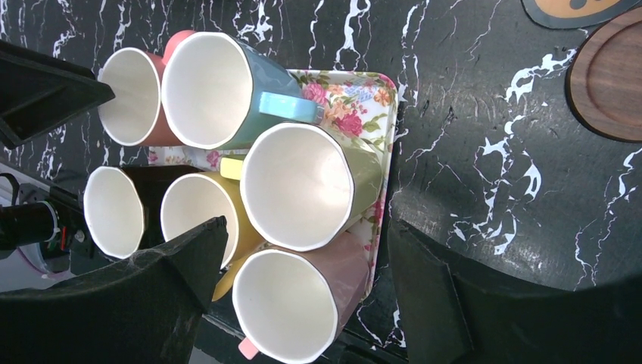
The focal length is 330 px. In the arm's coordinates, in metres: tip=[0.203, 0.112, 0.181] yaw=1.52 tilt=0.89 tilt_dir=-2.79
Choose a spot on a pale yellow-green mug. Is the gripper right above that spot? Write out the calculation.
Pale yellow-green mug: at (303, 186)
Where the gripper would land: (352, 205)
Error right in the picture: about -0.045 m
Error up in the picture: about 0.009 m
Picture right, in the arm's axes = (cos(yaw), sin(yaw)) = (cos(1.52), sin(1.52)) = (0.051, 0.999)
Picture up, in the arm's axes = (-sin(yaw), cos(yaw)) = (-0.999, 0.051)
Move = error right * picture right + error up * picture up = -0.045 * (0.051, 0.999) + 0.009 * (-0.999, 0.051) = (-0.011, -0.044) m
New position = tip + move = (0.203, 0.112) + (-0.011, -0.044) = (0.192, 0.068) m
Distance to move = sqrt((-0.011)^2 + (-0.044)^2) = 0.045 m
Lined up (within 0.02 m)? 0.045 >= 0.02, so no
